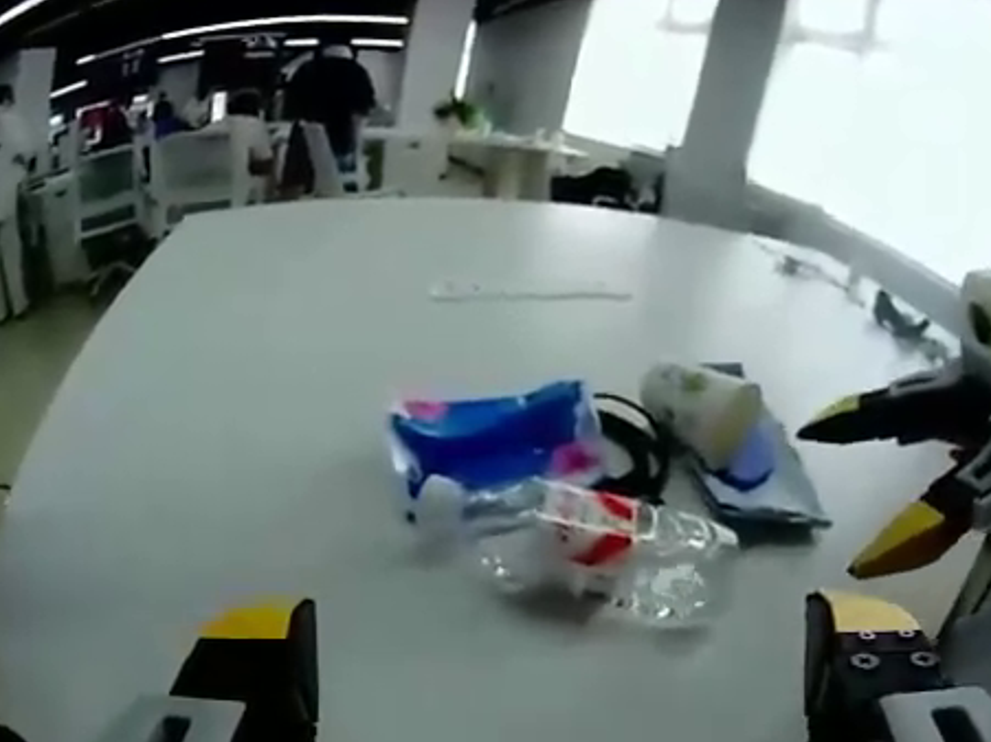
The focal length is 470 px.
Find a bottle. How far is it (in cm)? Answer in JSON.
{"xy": [636, 556], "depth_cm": 22.2}
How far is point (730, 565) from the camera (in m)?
0.287
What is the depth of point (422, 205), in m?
0.909
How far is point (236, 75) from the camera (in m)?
1.921
